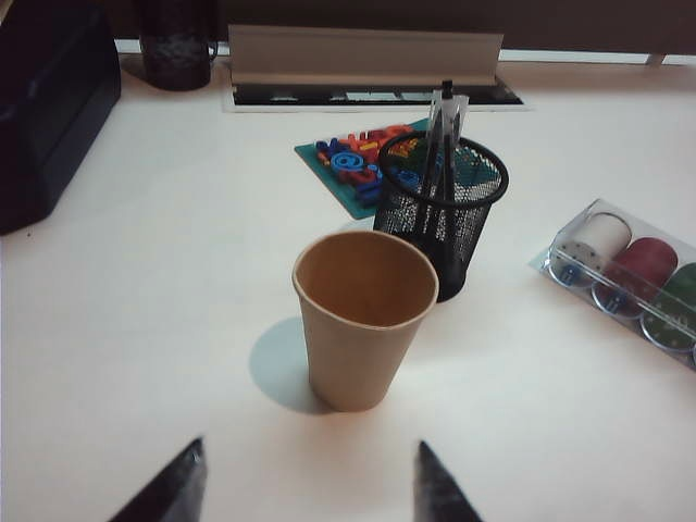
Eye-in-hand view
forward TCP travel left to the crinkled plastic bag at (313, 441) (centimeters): Can't see any crinkled plastic bag
